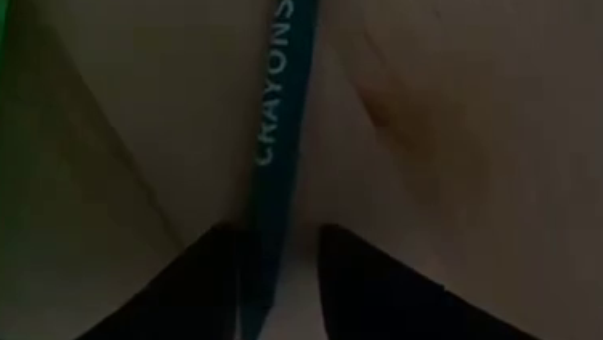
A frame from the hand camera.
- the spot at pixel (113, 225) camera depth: 10.2 cm
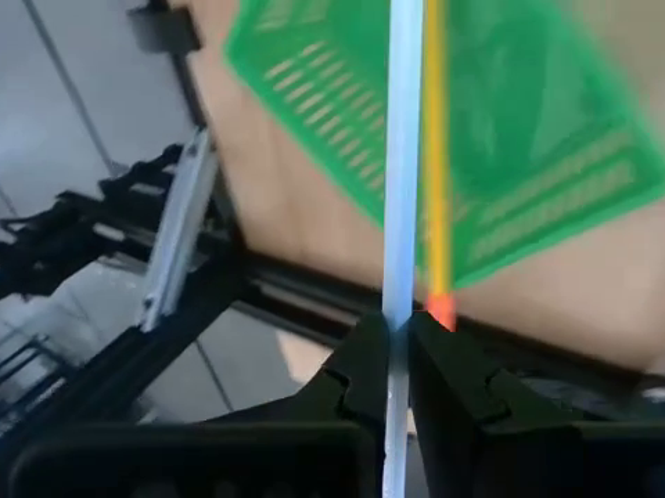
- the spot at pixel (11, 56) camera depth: 190.4 cm
